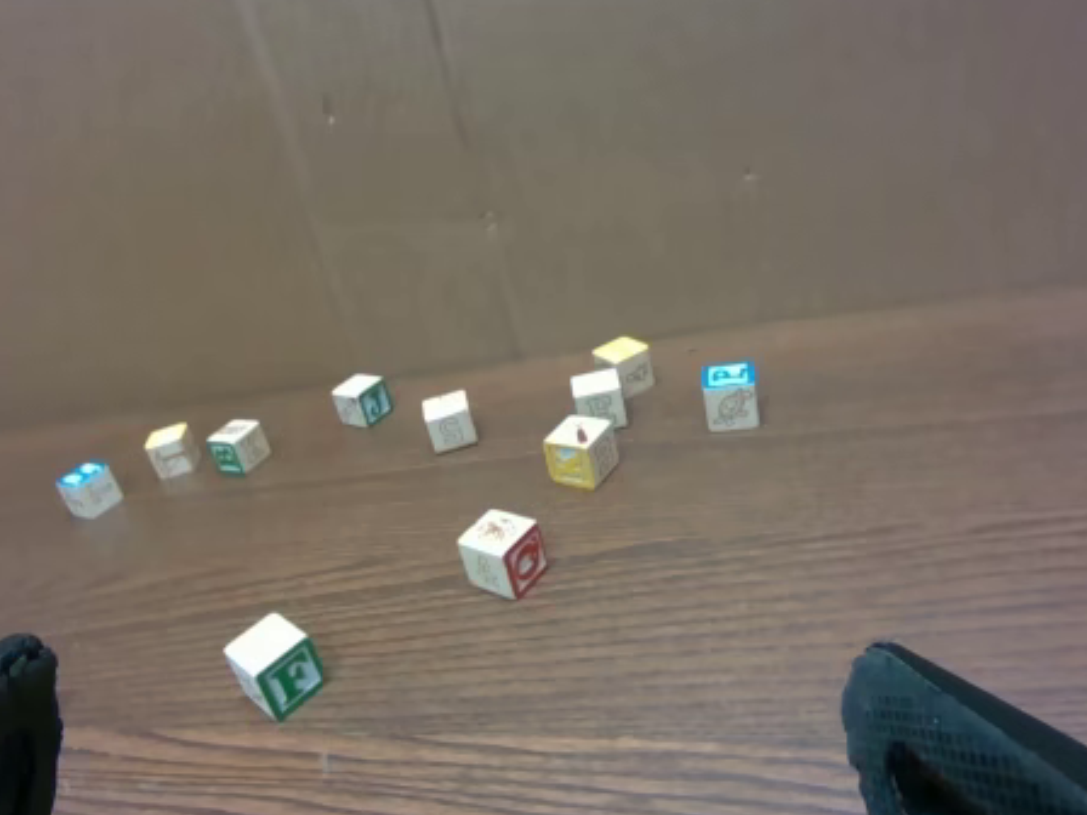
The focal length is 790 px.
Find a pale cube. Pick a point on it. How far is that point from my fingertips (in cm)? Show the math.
Where the fingertips would meet: pixel (469, 681), depth ≈ 9.5 cm
Pale cube: pixel (275, 663), depth ≈ 34.8 cm
Forward = object depth - fingertip depth = 34.8 - 9.5 = 25.3 cm
Right of the fingertips ≈ -8.6 cm
Down from the fingertips ≈ 8.5 cm
Distance = sqrt(forward^2 + right^2 + down^2) = sqrt(25.3^2 + (-8.6)^2 + 8.5^2) = 28.0 cm
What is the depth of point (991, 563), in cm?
32.9
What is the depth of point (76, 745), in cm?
37.5
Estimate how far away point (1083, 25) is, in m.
0.457
